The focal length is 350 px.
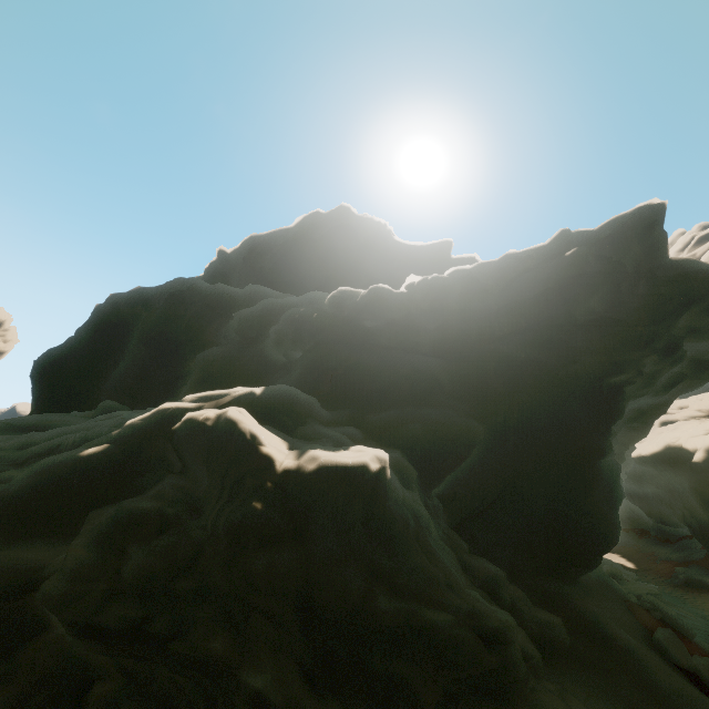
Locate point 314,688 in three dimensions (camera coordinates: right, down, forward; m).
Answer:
(-0.71, 5.90, 6.26)

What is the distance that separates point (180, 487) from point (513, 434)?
11.8m

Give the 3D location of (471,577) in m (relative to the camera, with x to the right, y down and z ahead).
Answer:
(3.28, 6.26, 9.94)

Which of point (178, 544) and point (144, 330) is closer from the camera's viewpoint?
point (178, 544)

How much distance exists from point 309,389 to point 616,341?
12.7 meters

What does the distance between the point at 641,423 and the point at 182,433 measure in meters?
21.0

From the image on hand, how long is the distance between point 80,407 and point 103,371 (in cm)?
315

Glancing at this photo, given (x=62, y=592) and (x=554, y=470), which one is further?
(x=554, y=470)

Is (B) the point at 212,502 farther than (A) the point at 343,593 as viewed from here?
Yes

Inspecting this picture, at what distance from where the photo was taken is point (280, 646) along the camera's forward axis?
20.0 ft

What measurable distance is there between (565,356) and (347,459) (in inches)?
477

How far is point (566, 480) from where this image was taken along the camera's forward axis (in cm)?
1273

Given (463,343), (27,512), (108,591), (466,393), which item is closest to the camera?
(108,591)

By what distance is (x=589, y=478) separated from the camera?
12.7 metres

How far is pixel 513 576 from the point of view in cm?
1137

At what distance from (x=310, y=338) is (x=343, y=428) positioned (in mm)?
7125

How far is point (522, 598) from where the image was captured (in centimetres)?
1024

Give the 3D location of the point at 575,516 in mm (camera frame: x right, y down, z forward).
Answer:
(7579, 5565, 12156)

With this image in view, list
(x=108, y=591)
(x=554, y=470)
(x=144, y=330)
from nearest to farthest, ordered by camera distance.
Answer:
(x=108, y=591) → (x=554, y=470) → (x=144, y=330)

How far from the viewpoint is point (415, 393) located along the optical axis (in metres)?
15.1

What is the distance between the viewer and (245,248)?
5175 cm

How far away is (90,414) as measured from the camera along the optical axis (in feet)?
71.7

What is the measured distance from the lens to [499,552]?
11469mm
